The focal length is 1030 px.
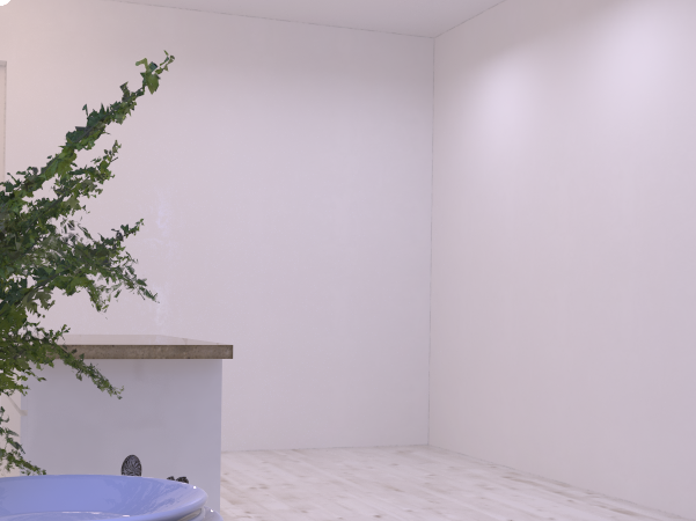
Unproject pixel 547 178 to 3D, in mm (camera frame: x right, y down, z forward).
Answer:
(1162, -474, 6079)

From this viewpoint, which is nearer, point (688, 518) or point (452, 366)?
point (688, 518)

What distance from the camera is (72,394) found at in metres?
3.24

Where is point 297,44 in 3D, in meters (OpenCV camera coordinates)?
(-0.35, -1.48, 7.11)

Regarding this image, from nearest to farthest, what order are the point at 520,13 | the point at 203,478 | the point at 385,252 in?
1. the point at 203,478
2. the point at 520,13
3. the point at 385,252

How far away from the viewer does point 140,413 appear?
3.32 meters

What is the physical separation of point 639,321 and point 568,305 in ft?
2.08

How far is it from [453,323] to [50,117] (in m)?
2.99

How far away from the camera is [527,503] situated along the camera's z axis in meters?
5.17

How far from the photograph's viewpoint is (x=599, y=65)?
5.65 m

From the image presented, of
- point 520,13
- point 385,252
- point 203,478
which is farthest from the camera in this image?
point 385,252

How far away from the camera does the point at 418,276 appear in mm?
7384

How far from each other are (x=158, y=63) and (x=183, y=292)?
1.51m

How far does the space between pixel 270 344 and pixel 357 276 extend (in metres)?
0.79

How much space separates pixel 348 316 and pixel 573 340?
1.89 metres

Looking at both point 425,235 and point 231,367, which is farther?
point 425,235

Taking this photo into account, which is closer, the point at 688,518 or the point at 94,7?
the point at 688,518

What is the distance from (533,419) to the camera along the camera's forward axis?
20.0 feet

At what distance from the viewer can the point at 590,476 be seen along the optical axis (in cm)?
557

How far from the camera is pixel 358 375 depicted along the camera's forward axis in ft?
23.6

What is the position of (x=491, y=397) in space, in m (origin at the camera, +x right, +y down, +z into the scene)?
(0.92, 0.88, 6.57)

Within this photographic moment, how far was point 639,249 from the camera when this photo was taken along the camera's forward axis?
17.3 ft

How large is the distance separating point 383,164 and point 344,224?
52 centimetres
